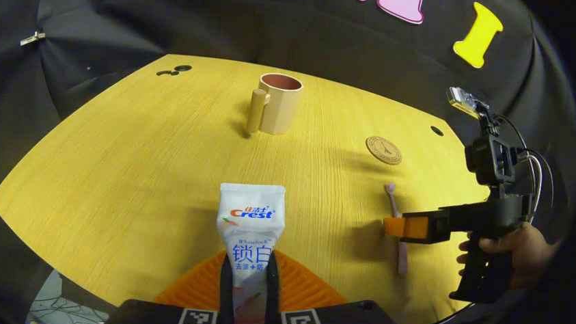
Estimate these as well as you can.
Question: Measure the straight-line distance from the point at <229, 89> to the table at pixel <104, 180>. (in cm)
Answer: ~36.5 cm.

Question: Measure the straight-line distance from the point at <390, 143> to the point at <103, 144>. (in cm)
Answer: ~59.0 cm.

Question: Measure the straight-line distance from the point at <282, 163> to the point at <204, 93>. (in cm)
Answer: ~27.0 cm.

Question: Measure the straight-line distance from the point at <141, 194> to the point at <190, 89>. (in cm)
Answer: ~32.9 cm.

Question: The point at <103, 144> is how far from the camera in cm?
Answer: ~26.9 cm.

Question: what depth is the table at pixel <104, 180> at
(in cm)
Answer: ~22.8 cm.

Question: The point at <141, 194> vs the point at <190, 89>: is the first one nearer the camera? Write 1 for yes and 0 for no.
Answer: 1

